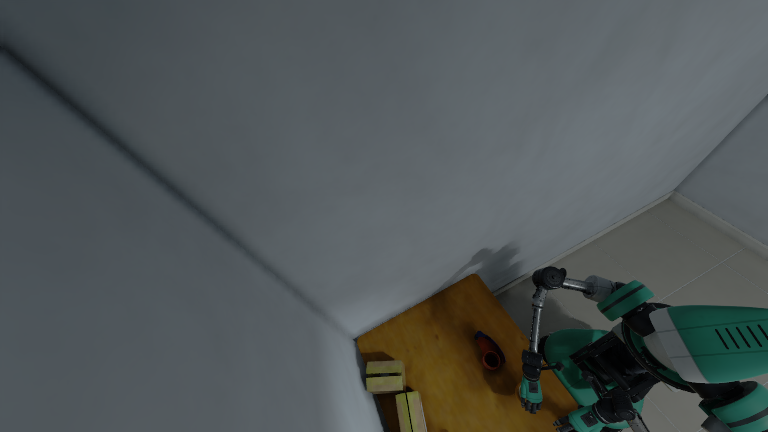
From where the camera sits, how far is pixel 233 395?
438 millimetres

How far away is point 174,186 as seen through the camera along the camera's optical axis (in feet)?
1.800

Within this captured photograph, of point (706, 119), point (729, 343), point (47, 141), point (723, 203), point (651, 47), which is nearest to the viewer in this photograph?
point (47, 141)

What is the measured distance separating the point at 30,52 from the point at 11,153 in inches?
6.49

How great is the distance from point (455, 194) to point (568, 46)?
20.14 inches

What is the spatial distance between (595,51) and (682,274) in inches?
91.24

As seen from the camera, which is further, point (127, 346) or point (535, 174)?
point (535, 174)

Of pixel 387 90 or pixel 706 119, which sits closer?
pixel 387 90

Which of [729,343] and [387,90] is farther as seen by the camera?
[729,343]

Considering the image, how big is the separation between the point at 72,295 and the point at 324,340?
870 mm

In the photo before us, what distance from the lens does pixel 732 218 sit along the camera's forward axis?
2147 millimetres

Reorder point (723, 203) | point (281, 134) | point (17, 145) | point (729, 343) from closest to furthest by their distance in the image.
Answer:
point (17, 145) < point (281, 134) < point (729, 343) < point (723, 203)

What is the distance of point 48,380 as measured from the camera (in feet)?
0.766

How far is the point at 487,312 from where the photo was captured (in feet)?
4.946

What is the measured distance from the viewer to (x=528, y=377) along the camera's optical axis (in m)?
1.087

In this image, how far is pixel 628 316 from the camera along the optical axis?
1094 mm

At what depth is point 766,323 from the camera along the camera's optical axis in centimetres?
76.4

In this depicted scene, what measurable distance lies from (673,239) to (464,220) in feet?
7.636

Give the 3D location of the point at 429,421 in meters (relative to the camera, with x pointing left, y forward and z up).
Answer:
(-0.210, 1.279, -0.946)

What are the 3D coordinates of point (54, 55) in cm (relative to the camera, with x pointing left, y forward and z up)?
(43.1, 36.3, 21.0)

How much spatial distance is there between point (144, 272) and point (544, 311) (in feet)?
8.026

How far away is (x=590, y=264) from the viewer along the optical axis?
7.492 feet

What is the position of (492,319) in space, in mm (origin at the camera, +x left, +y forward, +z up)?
(-579, 1482, -553)
